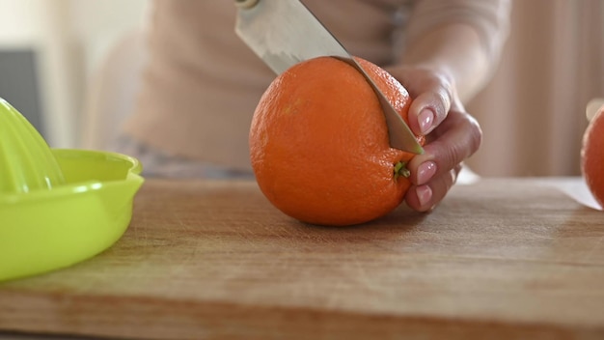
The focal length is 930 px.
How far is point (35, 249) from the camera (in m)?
0.414
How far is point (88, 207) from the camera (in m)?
0.424
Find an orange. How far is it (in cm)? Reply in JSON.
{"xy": [328, 144], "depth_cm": 45.2}
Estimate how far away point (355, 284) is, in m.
0.406
